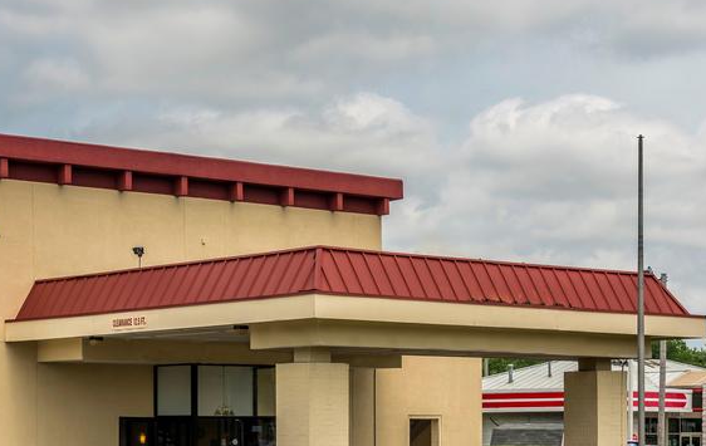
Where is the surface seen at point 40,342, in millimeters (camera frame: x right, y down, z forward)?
(-7353, 2812, 36706)

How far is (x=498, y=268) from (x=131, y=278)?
7977 mm

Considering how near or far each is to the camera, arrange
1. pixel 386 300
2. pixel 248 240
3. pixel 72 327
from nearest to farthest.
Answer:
pixel 386 300 → pixel 72 327 → pixel 248 240

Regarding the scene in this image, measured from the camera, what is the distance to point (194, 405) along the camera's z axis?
38142 mm

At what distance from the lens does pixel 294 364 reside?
29.7 metres

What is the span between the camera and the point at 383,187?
143ft

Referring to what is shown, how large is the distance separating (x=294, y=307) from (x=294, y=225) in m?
13.3

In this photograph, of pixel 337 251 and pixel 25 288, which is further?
pixel 25 288

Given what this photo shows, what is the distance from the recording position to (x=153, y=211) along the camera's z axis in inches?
1549

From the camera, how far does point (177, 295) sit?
3193 cm

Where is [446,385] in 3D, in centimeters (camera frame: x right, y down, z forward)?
(260, 451, 4380)

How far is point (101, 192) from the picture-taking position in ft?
126

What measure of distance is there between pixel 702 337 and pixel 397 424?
33.1 feet

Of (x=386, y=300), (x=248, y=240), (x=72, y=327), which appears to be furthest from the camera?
(x=248, y=240)

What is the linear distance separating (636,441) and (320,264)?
44402 mm

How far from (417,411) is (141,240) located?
31.0ft

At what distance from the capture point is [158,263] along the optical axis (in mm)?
39466

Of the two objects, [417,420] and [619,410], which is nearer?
[619,410]

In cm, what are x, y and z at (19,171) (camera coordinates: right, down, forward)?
(-796, -123, 3705)

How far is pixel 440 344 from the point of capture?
104ft

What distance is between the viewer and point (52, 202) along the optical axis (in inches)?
1481

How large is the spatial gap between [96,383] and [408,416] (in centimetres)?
931
